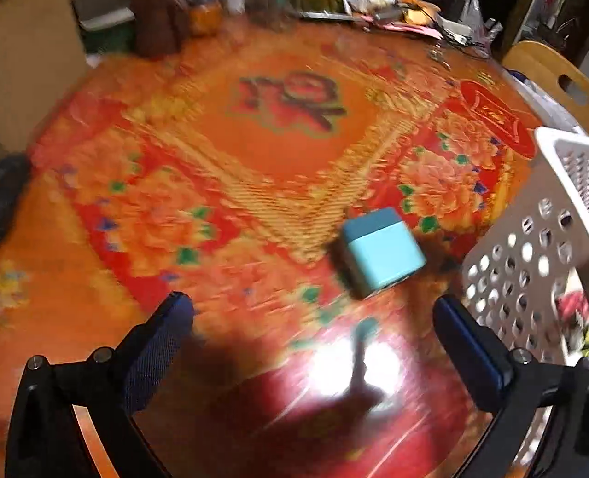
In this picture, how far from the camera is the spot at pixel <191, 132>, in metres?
0.254m
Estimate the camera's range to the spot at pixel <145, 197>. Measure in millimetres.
216mm
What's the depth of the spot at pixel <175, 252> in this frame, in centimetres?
19.6cm
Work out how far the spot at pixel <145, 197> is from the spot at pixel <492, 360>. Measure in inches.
9.8in
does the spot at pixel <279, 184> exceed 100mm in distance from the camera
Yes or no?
yes
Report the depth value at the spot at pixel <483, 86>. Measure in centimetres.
35.2cm
